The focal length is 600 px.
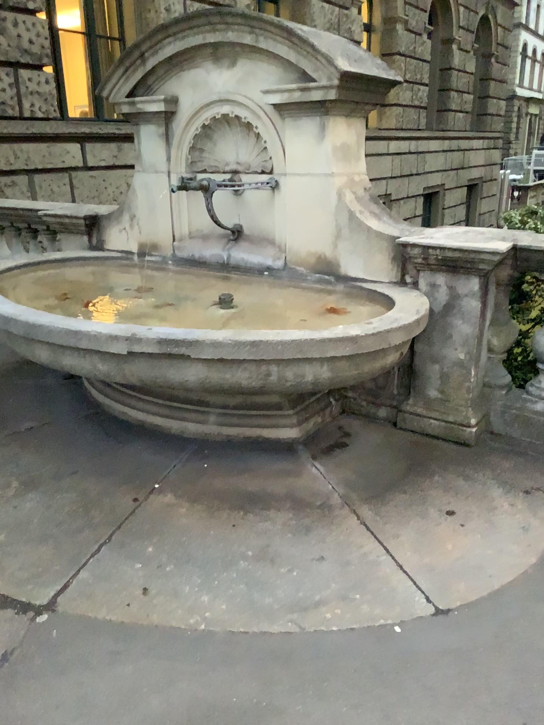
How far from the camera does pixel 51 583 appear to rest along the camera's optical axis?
220cm

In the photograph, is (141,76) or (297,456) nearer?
(297,456)

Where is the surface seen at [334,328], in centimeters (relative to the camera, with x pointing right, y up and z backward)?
(26, 11, -251)

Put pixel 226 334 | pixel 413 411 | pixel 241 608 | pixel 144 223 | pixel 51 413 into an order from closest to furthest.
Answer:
pixel 241 608
pixel 226 334
pixel 413 411
pixel 51 413
pixel 144 223

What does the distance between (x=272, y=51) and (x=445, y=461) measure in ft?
7.70

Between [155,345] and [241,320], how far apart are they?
2.27ft

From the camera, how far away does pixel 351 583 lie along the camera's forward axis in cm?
219

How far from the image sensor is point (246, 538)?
2.45 m

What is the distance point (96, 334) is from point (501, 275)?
2031 mm

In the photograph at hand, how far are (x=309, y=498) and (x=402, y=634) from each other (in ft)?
2.78

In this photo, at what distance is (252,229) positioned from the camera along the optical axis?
3.80 meters

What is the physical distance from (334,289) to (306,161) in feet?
2.39

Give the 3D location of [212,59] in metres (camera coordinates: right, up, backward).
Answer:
(-0.34, 1.72, -3.51)

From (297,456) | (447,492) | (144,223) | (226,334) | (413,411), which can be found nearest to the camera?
(226,334)

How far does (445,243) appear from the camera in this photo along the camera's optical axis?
2.93m

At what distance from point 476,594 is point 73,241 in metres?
3.73

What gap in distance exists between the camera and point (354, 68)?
312 centimetres

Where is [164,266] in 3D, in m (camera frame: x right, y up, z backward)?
(-0.74, 0.61, -4.18)

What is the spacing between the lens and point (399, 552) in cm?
235

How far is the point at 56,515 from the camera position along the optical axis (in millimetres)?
2602

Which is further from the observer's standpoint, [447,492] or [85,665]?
[447,492]

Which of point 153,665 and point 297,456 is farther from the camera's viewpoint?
point 297,456

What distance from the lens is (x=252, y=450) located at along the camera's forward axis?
10.3 ft
